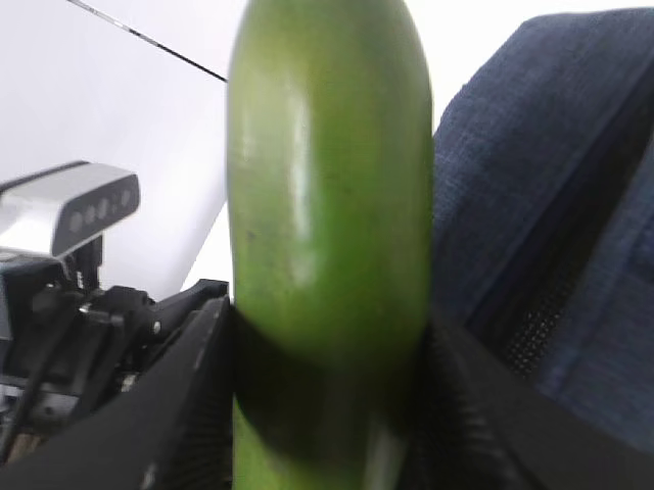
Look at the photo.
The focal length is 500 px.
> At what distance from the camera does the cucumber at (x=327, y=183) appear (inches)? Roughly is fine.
3 inches.
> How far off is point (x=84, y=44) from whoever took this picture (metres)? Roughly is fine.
0.57 metres.
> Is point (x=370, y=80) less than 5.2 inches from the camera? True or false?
True.
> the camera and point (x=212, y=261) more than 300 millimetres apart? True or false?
True.
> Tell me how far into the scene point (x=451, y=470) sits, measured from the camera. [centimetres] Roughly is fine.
8 centimetres.
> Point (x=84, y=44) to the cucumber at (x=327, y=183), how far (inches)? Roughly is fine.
23 inches.
